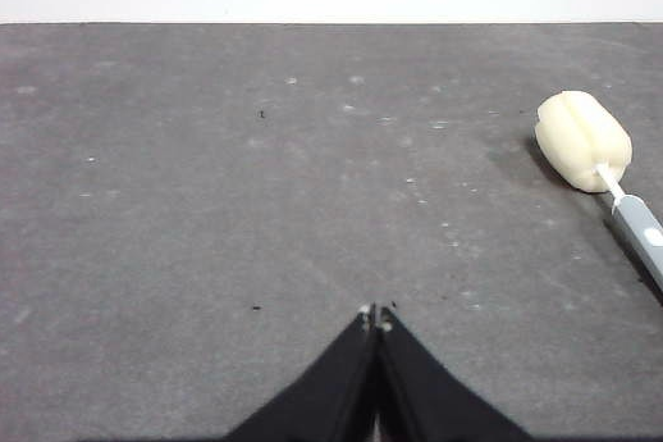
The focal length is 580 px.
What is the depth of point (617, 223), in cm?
38.0
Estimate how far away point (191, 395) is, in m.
0.252
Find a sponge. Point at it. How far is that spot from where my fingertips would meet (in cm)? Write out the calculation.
Where the fingertips would meet: at (375, 327), depth ≈ 13.3 cm
Sponge: at (580, 137), depth ≈ 40.5 cm
Ahead = object depth - fingertip depth = 40.5 - 13.3 = 27.2 cm
Right of the fingertips ≈ 14.2 cm
Down from the fingertips ≈ -7.7 cm
Distance = sqrt(ahead^2 + right^2 + down^2) = sqrt(27.2^2 + 14.2^2 + (-7.7)^2) = 31.6 cm
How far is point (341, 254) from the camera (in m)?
0.339
